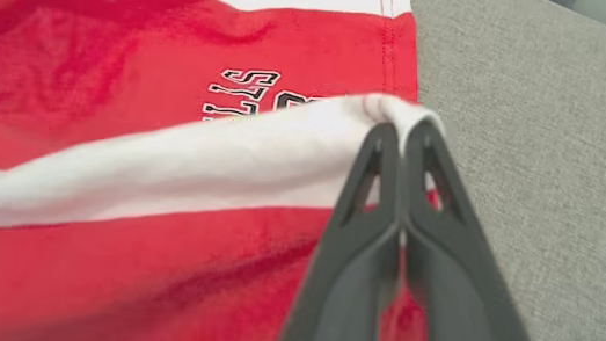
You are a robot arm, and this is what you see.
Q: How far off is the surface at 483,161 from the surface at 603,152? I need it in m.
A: 0.067
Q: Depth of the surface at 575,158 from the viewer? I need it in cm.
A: 27.6
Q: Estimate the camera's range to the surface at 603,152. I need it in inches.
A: 11.0
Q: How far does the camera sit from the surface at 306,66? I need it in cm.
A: 29.0
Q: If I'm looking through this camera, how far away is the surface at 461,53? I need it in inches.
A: 12.1
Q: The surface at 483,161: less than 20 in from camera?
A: yes
